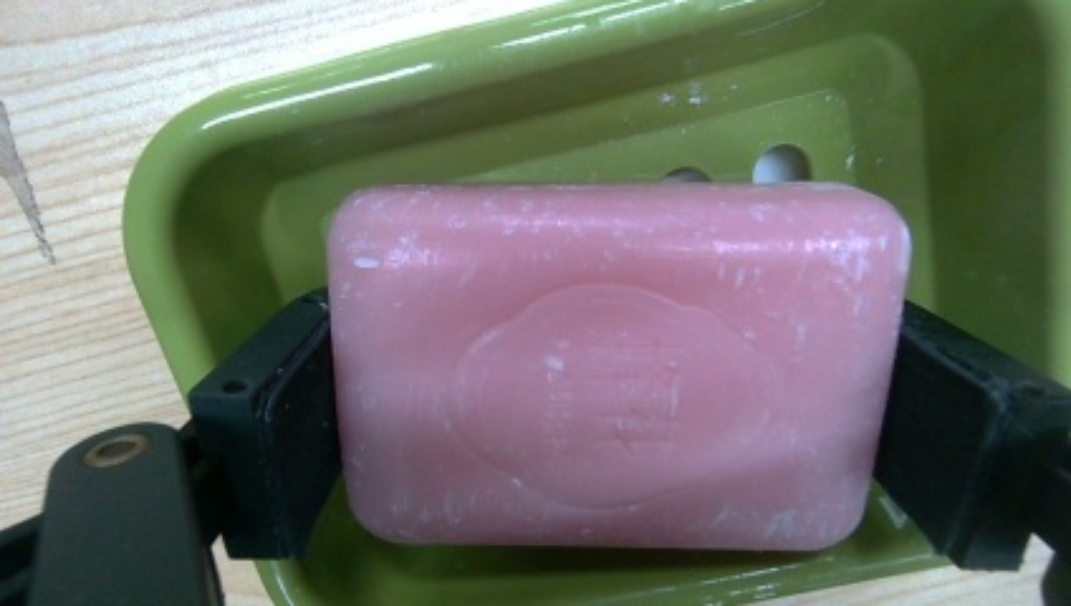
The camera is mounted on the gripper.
Would you say the pink soap bar is wider than 3cm? Write 1 for yes and 0 for no.
Answer: 1
What length does the pink soap bar have? (Unit: centimetres)
Answer: 7.3cm
depth of the pink soap bar
(Unit: centimetres)
Answer: 7.0cm
